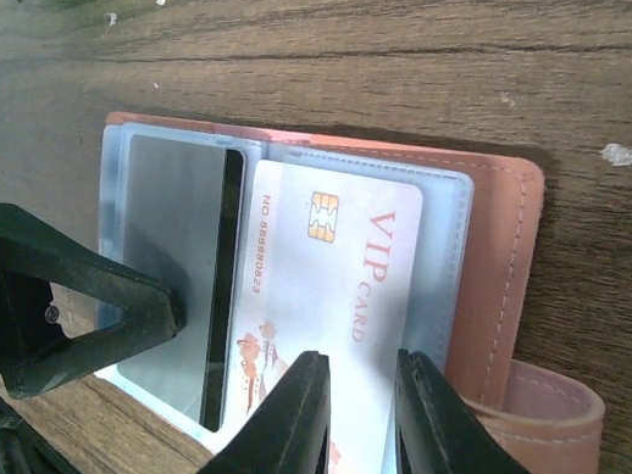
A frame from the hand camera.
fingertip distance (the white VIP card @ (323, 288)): 2.6 centimetres
